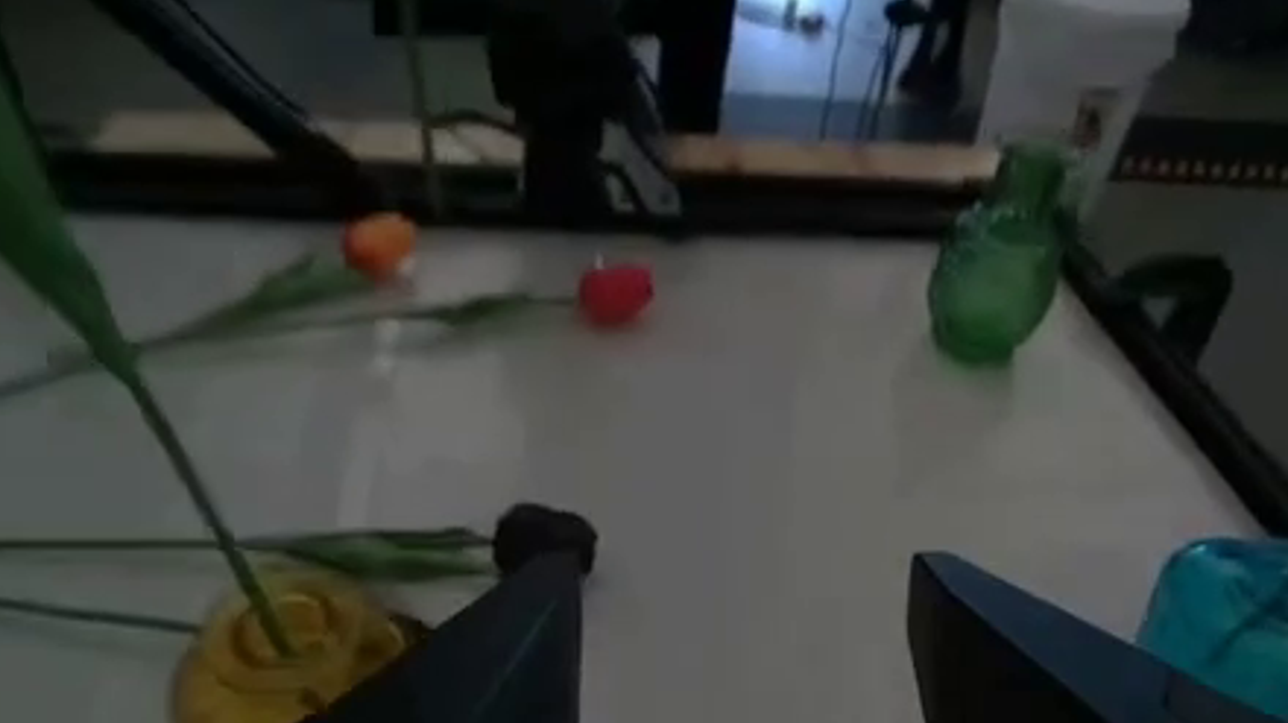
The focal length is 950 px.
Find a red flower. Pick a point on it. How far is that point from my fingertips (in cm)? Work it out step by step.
Where the fingertips would meet: pixel (756, 587), depth: about 10.9 cm
Red flower: pixel (613, 288), depth: about 57.3 cm
Ahead = object depth - fingertip depth = 57.3 - 10.9 = 46.4 cm
Right of the fingertips: about -4.1 cm
Down from the fingertips: about -10.0 cm
Straight-line distance = sqrt(ahead^2 + right^2 + down^2) = sqrt(46.4^2 + (-4.1)^2 + (-10.0)^2) = 47.6 cm
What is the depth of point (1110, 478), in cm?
51.6
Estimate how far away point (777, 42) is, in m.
3.512
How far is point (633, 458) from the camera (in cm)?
49.3
